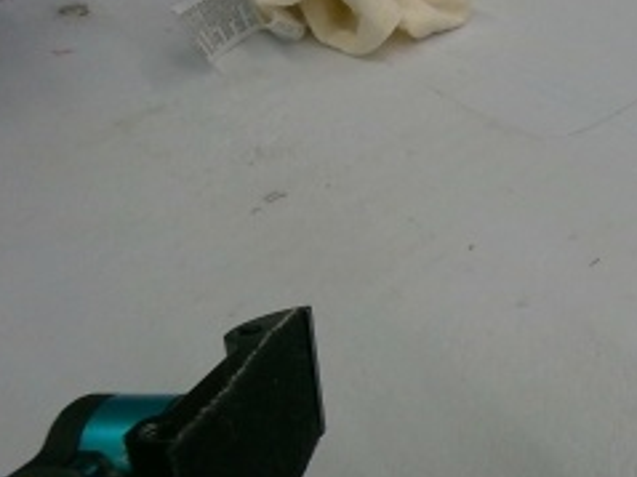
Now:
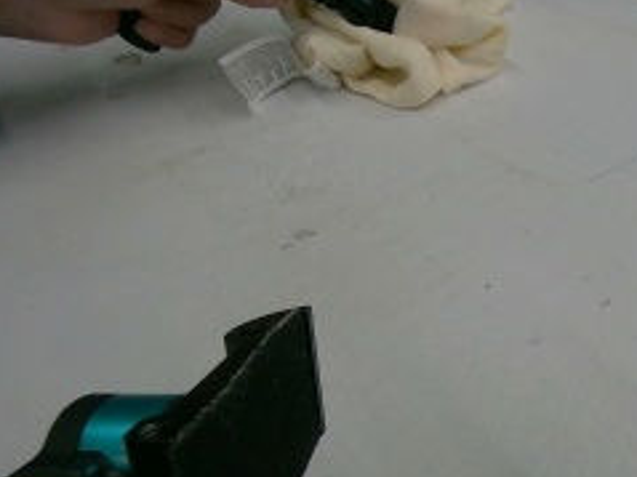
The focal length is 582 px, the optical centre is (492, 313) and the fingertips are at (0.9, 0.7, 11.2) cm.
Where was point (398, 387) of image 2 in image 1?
[381, 356]
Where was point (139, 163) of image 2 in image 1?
[92, 124]
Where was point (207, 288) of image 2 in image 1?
[173, 256]
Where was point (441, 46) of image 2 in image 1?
out of view
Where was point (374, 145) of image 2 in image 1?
[344, 100]
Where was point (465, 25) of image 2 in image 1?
out of view
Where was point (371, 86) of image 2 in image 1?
[338, 38]
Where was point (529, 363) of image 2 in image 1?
[517, 327]
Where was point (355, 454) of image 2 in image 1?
[339, 426]
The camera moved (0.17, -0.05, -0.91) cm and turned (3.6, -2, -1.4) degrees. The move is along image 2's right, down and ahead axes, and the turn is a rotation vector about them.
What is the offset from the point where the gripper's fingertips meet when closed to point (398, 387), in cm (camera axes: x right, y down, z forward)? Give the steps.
In image 1: (381, 356)
Lens distortion: small
Corrected for the turn = (381, 356) rotated by (-3.6, 2, 1.4) degrees = (400, 390)
Parallax in y = 390 - 387 = 3 px, too small to triangulate
Estimated depth ~ 18.4 cm
Right of the camera = (x - centre x) * depth / focal length = (398 - 492) * 18.4 / 582 = -3.0 cm
Down from the camera = (y - centre y) * depth / focal length = (387 - 313) * 18.4 / 582 = 2.3 cm
From the fingertips = (right, down, depth) - fingertips = (-3.0, 2.3, 18.4) - (0.9, 0.7, 11.2) = (-3.9, 1.6, 7.2) cm
Between the fingers? no
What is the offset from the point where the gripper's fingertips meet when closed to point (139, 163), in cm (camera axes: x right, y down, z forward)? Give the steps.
In image 1: (92, 124)
Lens distortion: small
Corrected for the turn = (92, 124) rotated by (-3.6, 2, 1.4) degrees = (132, 158)
Parallax in x = 132 - 139 = -7 px, too small to triangulate
Estimated depth ~ 27.9 cm
Right of the camera ~ -17.1 cm
Down from the camera ~ -7.3 cm
From the fingertips = (right, down, depth) - fingertips = (-17.1, -7.3, 27.9) - (0.9, 0.7, 11.2) = (-18.0, -8.0, 16.7) cm
Between the fingers? no
